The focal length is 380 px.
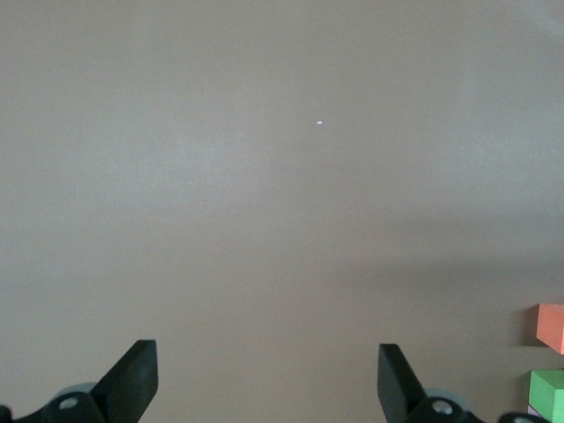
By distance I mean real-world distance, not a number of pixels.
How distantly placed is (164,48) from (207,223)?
0.292 metres

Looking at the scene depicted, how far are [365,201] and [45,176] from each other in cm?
54.1

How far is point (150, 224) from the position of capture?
0.640 meters

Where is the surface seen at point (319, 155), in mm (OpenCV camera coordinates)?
(61, -91, 614)

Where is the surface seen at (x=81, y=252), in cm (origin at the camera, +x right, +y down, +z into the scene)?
(-34.5, 7.0, 65.1)

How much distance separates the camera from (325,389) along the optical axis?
638mm

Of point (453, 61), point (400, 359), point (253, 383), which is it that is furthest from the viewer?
point (253, 383)

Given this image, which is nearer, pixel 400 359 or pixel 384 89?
pixel 400 359

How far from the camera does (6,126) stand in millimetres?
646

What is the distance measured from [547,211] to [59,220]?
0.814 m

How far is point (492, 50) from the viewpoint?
58.5cm

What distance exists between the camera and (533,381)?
60.8 cm

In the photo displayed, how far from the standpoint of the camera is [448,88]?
593 mm

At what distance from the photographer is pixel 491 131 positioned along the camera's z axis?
593 mm

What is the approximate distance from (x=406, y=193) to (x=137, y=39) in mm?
504

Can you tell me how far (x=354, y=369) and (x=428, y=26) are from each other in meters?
0.571

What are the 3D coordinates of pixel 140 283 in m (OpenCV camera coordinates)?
(-0.242, 0.124, 0.648)

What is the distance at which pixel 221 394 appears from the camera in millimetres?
651

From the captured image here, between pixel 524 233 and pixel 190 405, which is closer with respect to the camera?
pixel 524 233

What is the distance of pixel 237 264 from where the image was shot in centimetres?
63.4

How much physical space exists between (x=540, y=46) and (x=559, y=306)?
41.7 centimetres

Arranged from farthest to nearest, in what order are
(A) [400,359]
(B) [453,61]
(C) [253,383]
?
(C) [253,383] > (B) [453,61] > (A) [400,359]
